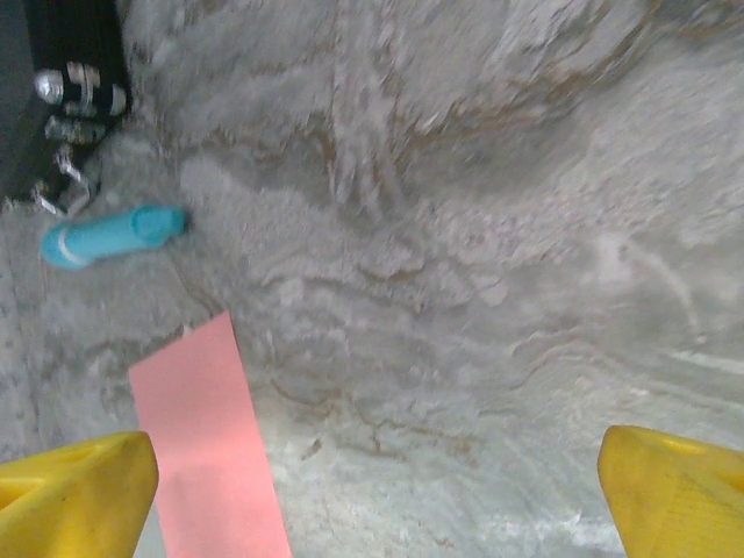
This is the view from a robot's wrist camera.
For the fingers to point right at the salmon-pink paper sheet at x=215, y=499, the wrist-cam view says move down.
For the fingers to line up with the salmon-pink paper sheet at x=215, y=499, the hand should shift 12.0 centimeters to the left.
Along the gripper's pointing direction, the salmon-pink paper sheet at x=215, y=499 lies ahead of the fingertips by 17.0 centimeters.
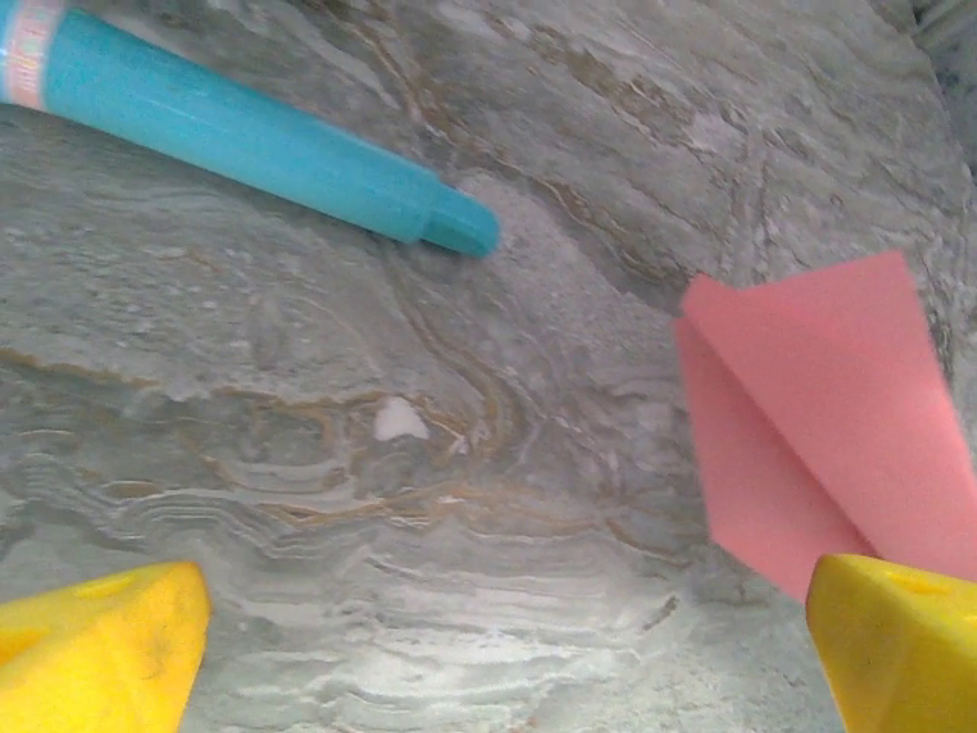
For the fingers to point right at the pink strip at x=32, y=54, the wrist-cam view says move up.
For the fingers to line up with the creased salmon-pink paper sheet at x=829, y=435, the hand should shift 12.2 centimeters to the right.
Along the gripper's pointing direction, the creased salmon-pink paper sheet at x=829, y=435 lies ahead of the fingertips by 12.3 centimeters.
